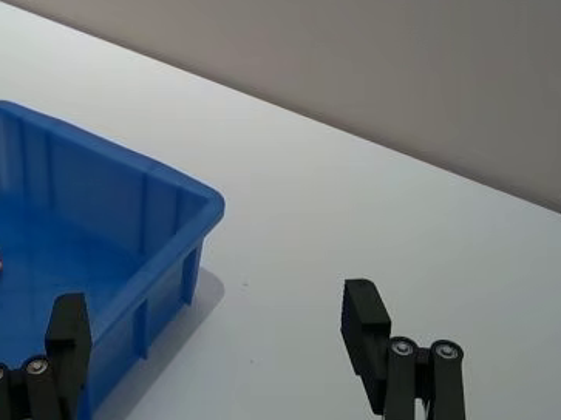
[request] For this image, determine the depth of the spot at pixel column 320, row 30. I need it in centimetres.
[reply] around 52.9 cm
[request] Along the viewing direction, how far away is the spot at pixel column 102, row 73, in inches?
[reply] around 22.5 in
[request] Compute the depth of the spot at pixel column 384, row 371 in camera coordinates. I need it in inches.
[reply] around 6.1 in
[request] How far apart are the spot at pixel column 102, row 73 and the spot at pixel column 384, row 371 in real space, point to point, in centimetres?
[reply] around 49.2 cm
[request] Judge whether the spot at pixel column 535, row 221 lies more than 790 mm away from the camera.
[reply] no
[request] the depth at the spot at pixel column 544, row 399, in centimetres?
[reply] around 37.1 cm
